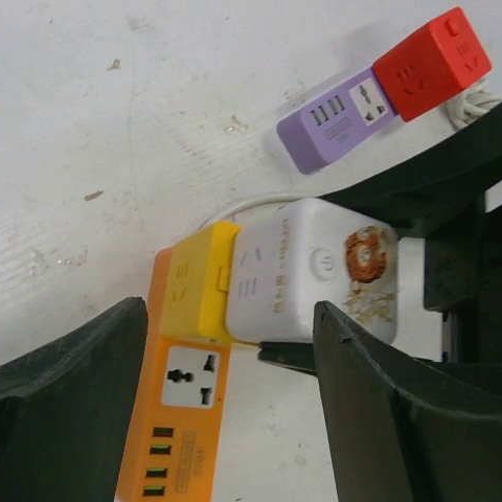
Input: During a right-to-left gripper sweep in the camera's view, is the red plug reached after or before the gripper's present spot?
Output: before
Input: If the adapter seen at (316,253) were exchanged with the red plug, would the adapter have to travel rightward in the camera's view?
Output: yes
Input: If a right-to-left scan line sweeps across the photo, does it pass the gripper before or after the purple power strip?
Output: after
Input: Would the adapter need a longer hook than the purple power strip to pull it in to the camera?
Output: no
Input: Would the purple power strip get closer to the centre if the camera's view shifted right?
Output: yes
